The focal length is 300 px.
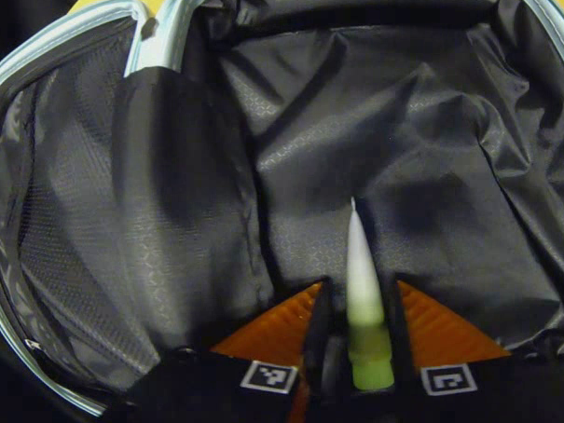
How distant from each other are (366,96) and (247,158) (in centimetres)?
7.9

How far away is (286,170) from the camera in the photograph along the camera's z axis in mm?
158

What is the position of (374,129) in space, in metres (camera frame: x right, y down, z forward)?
(0.050, -0.051, 0.154)

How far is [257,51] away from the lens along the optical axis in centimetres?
16.3

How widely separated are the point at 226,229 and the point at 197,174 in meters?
0.029

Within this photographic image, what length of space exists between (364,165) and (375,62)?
74 mm

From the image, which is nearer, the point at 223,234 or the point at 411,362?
the point at 411,362

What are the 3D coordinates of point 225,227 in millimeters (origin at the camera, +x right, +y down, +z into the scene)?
(-25, 8, 129)

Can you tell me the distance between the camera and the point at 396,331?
9.8 cm

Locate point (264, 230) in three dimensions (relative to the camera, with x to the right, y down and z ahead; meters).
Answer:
(-0.010, 0.012, 0.161)

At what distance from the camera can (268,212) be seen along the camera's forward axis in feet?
0.525

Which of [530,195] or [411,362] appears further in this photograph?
[530,195]

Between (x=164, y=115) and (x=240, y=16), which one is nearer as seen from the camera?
(x=164, y=115)

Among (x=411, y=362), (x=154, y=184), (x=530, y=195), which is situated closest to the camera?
(x=411, y=362)

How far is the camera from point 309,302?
5.24 inches

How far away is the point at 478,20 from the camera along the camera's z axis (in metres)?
0.133

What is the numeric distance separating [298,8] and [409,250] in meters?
0.173

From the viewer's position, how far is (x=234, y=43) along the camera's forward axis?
161 mm

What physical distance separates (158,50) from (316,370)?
15.5 cm

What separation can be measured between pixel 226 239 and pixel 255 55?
0.417 ft

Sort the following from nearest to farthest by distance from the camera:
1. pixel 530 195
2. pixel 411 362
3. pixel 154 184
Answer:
pixel 411 362, pixel 154 184, pixel 530 195

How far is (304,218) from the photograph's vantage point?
0.520 ft

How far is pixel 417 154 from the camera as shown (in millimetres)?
152
